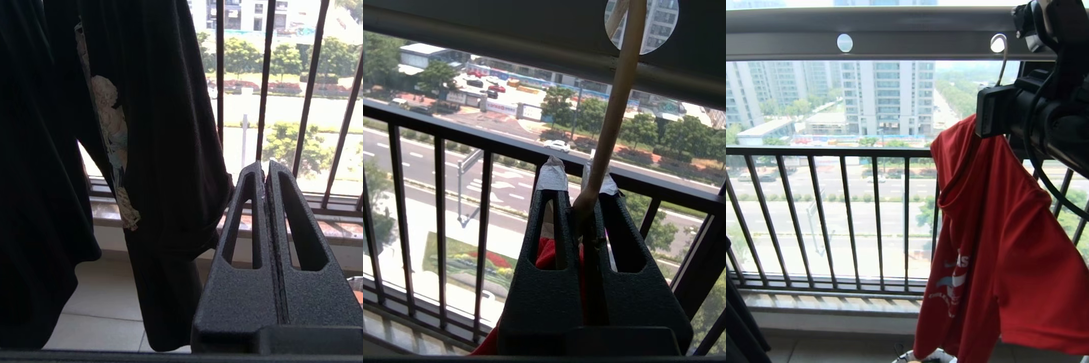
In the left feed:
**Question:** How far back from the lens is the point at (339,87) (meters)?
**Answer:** The depth is 1.071 m.

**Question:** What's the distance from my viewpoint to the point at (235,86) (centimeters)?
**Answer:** Somewhere near 114.2 cm.

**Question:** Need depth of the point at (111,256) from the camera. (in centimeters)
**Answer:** Somewhere near 155.5 cm.

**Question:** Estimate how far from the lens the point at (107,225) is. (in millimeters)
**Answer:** Looks like 1395 mm.

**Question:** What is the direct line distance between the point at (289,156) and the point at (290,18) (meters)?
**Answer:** Straight line: 0.508 m.

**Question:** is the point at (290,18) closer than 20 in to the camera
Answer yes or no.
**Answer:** No.

